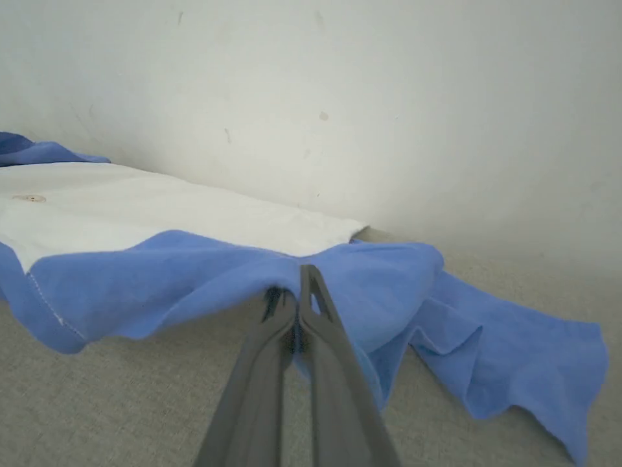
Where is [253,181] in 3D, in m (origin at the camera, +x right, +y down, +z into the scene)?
(-0.080, -0.072, 0.444)

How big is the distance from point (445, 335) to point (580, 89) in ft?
0.77

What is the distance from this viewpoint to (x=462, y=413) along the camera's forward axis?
162 millimetres

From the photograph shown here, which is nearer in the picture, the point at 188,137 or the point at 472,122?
the point at 472,122

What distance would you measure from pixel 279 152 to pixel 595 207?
13.32 inches

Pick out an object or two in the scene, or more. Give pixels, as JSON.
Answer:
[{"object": "garment", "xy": [146, 272]}]

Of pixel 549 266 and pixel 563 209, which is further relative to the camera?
pixel 549 266

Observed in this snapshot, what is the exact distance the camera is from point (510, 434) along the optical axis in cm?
15.3

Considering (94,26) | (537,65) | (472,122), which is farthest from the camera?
(94,26)

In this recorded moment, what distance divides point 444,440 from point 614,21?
304 millimetres

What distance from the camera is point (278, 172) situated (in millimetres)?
419

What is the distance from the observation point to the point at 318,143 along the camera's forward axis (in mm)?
373

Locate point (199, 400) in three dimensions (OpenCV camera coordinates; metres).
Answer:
(-0.063, 0.095, 0.171)

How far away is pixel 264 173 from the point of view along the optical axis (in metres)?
0.43

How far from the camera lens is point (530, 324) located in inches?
7.93

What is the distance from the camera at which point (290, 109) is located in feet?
1.17

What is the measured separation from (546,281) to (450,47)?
0.20 meters

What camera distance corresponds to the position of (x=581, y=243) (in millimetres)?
344
